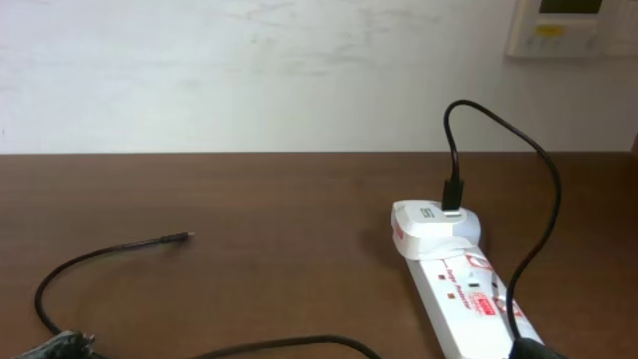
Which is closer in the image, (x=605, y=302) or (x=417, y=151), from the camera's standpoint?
(x=605, y=302)

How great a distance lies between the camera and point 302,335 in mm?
319

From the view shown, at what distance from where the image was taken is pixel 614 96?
0.636 m

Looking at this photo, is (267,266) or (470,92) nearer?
(267,266)

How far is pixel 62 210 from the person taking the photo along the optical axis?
1.519 feet

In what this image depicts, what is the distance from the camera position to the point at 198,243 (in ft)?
1.376

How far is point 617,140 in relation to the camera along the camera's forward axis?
2.202 ft

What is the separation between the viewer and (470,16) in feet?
1.857

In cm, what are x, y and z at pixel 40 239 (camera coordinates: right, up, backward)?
(-27.5, -5.9, -41.3)

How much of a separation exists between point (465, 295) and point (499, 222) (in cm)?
17.6

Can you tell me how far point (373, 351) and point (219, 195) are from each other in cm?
27.4

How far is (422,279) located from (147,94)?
0.427 metres

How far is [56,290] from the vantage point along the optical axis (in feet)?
1.146

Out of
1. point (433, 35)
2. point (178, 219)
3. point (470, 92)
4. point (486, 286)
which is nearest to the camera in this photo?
point (486, 286)

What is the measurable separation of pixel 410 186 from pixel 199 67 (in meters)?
0.310

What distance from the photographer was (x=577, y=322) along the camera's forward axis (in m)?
0.345

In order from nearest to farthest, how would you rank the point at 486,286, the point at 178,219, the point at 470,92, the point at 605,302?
the point at 486,286 → the point at 605,302 → the point at 178,219 → the point at 470,92

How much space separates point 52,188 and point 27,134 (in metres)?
0.132

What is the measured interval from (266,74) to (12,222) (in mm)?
340

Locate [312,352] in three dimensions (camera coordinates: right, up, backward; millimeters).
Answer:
(-4, -124, -305)

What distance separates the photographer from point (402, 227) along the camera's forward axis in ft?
1.211

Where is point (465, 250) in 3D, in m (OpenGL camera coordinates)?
(0.125, -0.061, -0.374)

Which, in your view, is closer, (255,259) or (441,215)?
(441,215)
